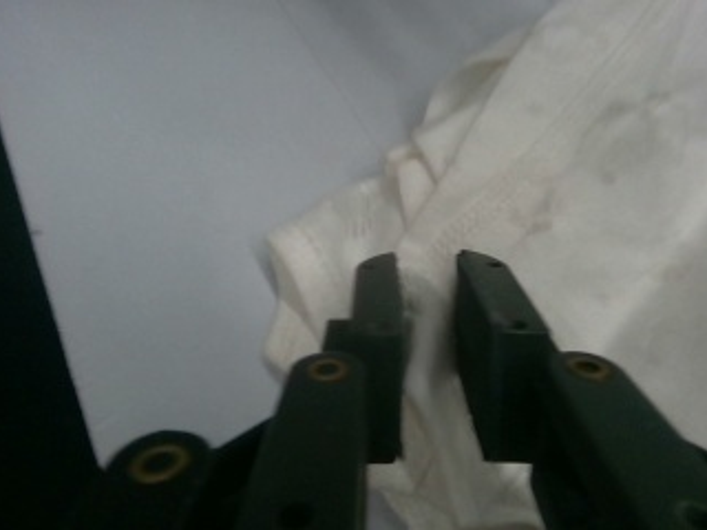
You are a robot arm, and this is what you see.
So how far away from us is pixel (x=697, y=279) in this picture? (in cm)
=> 11.1 centimeters from the camera.
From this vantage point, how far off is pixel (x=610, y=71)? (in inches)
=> It's roughly 3.7 inches from the lens.
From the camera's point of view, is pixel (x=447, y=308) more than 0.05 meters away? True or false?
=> true
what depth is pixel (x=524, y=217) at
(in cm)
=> Its depth is about 9.6 centimeters.
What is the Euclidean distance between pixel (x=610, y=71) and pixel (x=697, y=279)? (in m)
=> About 0.056 meters apart.
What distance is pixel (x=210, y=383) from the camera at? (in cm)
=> Looks like 13.3 centimeters.
